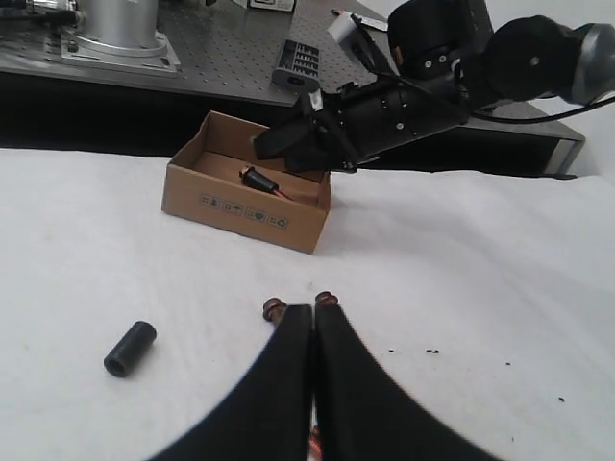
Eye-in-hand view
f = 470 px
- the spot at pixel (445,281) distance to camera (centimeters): 48
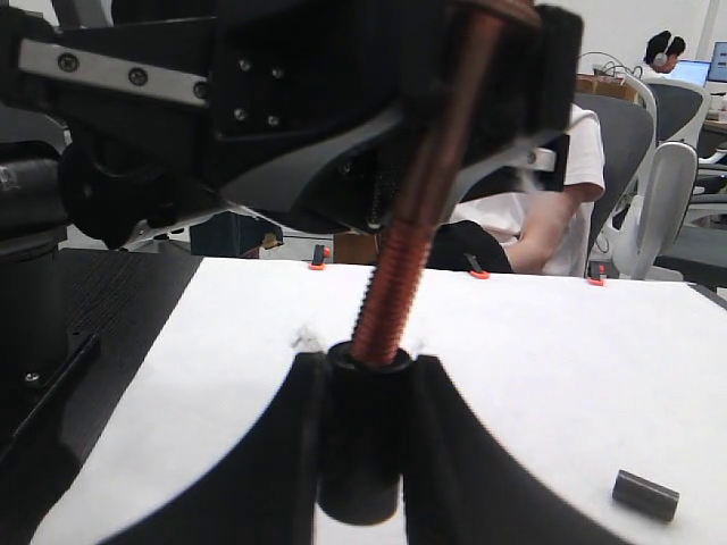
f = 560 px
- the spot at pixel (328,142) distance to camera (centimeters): 11
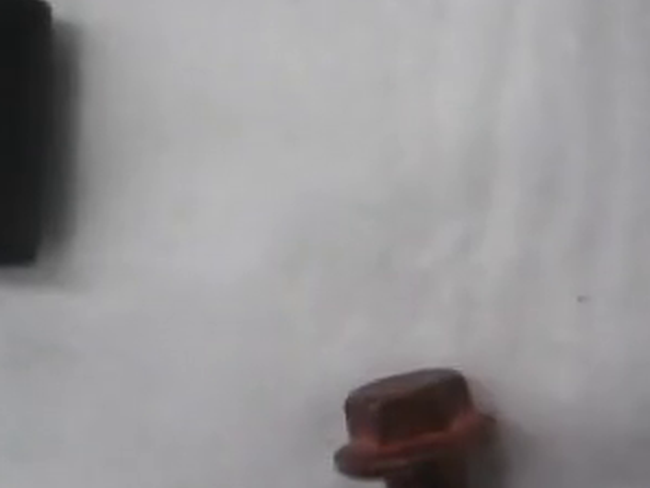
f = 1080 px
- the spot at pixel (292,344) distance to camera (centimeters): 15
